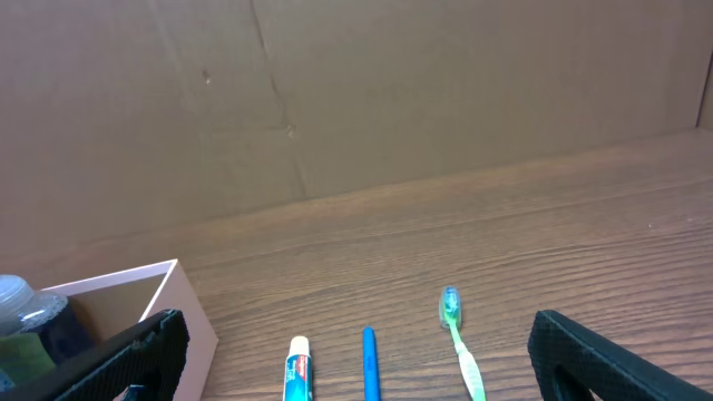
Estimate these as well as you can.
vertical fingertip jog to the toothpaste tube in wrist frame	down by 17.6 centimeters
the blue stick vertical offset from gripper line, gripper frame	down by 17.1 centimeters
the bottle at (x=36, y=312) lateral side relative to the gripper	left
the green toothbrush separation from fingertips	25.3 centimeters
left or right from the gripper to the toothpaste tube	left
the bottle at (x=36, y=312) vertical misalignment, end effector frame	down by 13.6 centimeters
